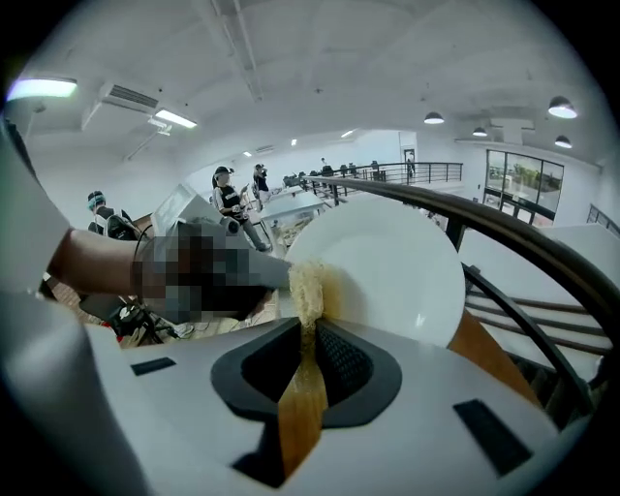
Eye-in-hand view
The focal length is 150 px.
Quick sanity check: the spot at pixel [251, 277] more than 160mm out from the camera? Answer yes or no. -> no
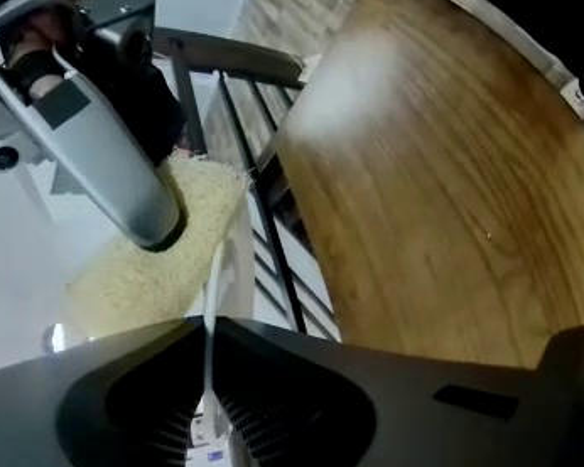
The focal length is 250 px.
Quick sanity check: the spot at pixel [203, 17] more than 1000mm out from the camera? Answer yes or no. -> yes
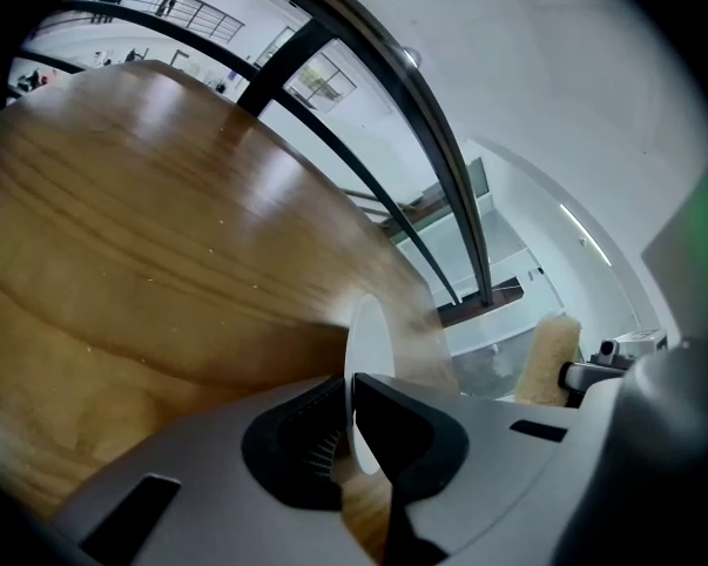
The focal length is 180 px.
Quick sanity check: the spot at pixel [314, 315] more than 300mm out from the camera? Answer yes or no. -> no
